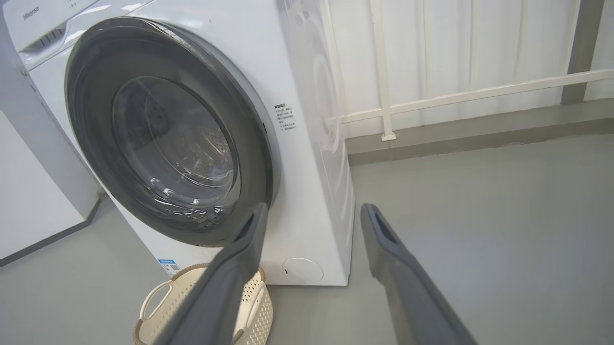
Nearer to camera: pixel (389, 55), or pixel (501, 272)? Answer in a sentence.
Between pixel (389, 55) and pixel (501, 272), the one that comes first in depth is pixel (501, 272).
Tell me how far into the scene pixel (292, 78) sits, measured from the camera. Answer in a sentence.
Pixel (292, 78) is at a depth of 37.6 cm.
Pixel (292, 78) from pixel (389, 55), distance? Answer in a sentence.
Pixel (292, 78) and pixel (389, 55) are 83.0 cm apart.
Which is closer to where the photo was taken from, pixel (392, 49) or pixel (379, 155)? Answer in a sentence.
Between pixel (379, 155) and pixel (392, 49), the nearer to the camera turns out to be pixel (392, 49).
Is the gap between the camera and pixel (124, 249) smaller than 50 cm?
Nope.
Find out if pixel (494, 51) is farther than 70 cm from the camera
Yep.
